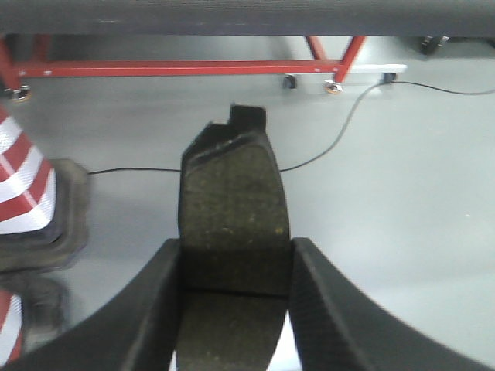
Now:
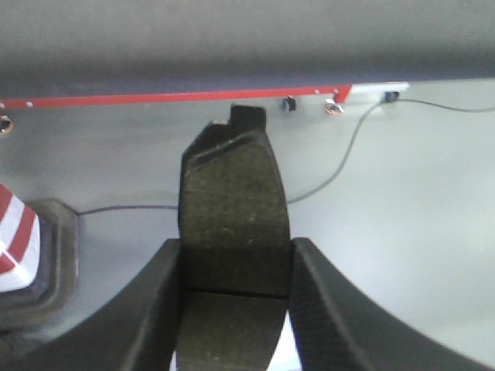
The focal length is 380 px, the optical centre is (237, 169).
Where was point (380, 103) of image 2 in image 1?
[378, 85]
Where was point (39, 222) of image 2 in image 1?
[55, 174]
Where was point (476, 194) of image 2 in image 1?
[466, 170]
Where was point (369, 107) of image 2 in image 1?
[367, 87]
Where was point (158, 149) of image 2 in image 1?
[165, 119]
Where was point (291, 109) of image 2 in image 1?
[291, 87]
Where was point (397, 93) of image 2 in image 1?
[395, 75]
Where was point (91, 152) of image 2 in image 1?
[103, 120]
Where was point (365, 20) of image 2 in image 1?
out of view
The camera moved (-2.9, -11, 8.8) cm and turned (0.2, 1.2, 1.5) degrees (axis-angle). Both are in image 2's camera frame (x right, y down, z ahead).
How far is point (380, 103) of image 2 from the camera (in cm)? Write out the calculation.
In image 1: (378, 85)
Lens distortion: small
Without the rotation = (378, 85) rotated by (-0.2, -1.2, -1.5) degrees = (367, 83)
Disparity in y = 83 - 103 = -20 px
Pixels from centre = 83 - 169 = -86 px
Depth = (focal length * move down - pixels from centre * move ahead) / disparity = (380 * (-11) - (-86) * 8.8) / (-20) = (-4180 - (-756.8)) / (-20) = -3423.2 / (-20) = 171.2 cm
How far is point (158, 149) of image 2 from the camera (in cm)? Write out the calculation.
In image 1: (165, 119)
Lens distortion: small
Without the rotation = (165, 119) rotated by (-0.2, -1.2, -1.5) degrees = (155, 122)
Disparity in y = 122 - 149 = -27 px
Pixels from centre = 122 - 169 = -47 px
Depth = (focal length * move down - pixels from centre * move ahead) / disparity = (380 * (-11) - (-47) * 8.8) / (-27) = (-4180 - (-413.6)) / (-27) = -3766.4 / (-27) = 139.5 cm
